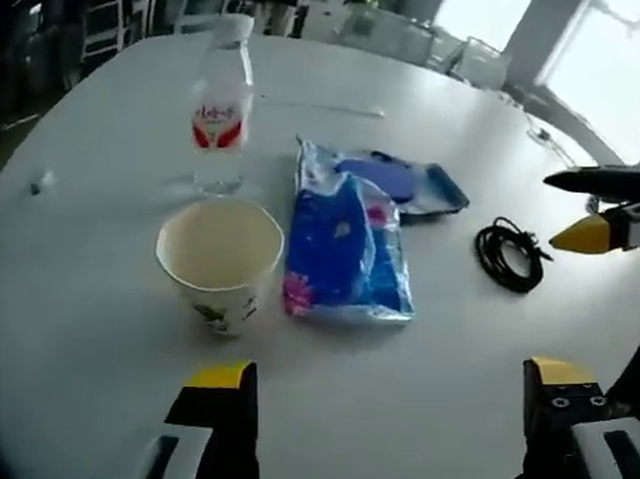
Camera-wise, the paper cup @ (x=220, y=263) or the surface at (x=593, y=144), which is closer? the paper cup @ (x=220, y=263)
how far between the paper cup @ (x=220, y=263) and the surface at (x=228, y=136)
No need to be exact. 0.11 m
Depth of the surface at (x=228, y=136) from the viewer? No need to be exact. 0.23 m
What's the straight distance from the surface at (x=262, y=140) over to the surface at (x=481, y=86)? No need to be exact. 2.06 m
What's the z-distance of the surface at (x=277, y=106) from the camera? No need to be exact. 0.44 m
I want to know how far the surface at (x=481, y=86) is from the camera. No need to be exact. 1.67 m
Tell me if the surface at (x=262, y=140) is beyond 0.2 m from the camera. yes
